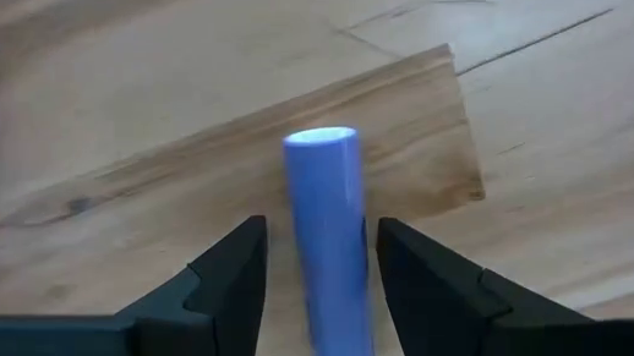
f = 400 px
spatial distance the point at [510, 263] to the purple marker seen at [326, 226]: 6.1 centimetres
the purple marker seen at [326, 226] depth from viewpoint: 9.4 centimetres
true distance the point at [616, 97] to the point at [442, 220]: 5.3 centimetres
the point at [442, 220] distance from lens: 11.3 centimetres
